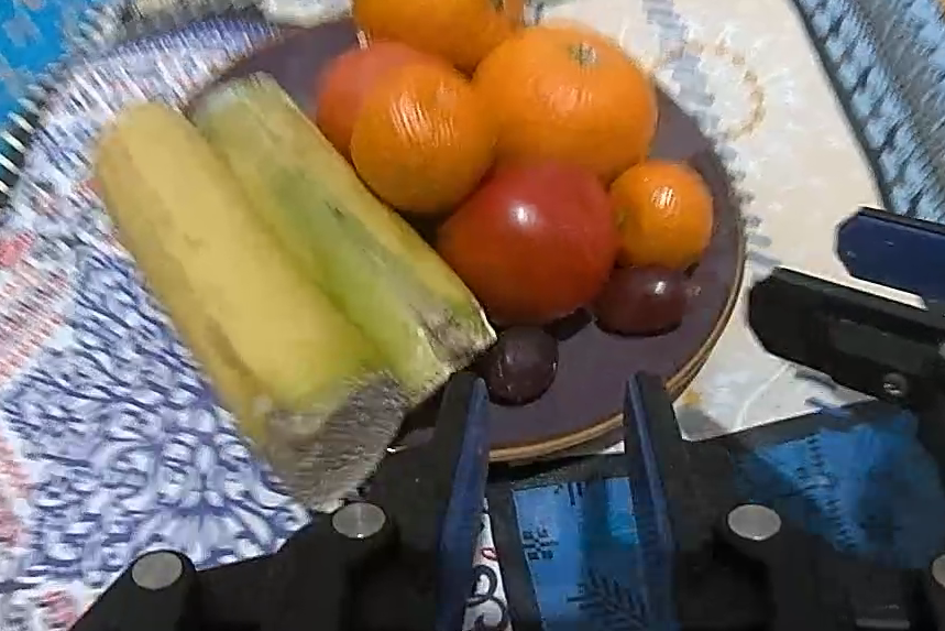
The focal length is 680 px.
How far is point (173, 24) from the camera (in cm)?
25.0
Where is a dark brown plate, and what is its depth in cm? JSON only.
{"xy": [705, 334], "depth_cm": 18.7}
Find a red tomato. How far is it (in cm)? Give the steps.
Position in the image: (528, 240)
Endpoints: (482, 184), (597, 299)
Size in pixels = √((597 − 482)² + (299 − 184)²) = 163 px
Real size ≈ 4.4 cm
Distance from the camera = focal length × real size / size in pixels = 680 × 4.4 / 163 = 18.4 cm
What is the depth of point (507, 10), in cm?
23.2
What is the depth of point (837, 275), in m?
0.23
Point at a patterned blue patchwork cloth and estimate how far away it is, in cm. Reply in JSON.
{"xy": [8, 195], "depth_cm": 18.3}
